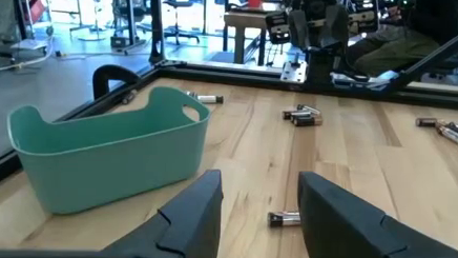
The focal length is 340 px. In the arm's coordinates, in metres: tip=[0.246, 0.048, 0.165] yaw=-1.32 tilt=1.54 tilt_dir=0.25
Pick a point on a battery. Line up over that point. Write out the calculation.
Battery: at (278, 219)
Spot straight below the gripper: below the picture
Gap right in the picture ≈ 0.038 m
Gap up in the picture ≈ 0.188 m
Picture right, in the arm's axes = (cos(yaw), sin(yaw)) = (cos(-1.32), sin(-1.32)) = (0.248, -0.969)
Picture up, in the arm's axes = (-sin(yaw), cos(yaw)) = (0.969, 0.248)
Move = gap right × picture right + gap up × picture up = 0.038 × (0.248, -0.969) + 0.188 × (0.969, 0.248) = (0.192, 0.010) m
Goal = tip + move = (0.246, 0.048) + (0.192, 0.010) = (0.438, 0.058) m
Distance to move = √(0.192² + 0.010²) = 0.192 m
Lined up before the move (within 0.02 m)? 0.192 ≥ 0.02, so no
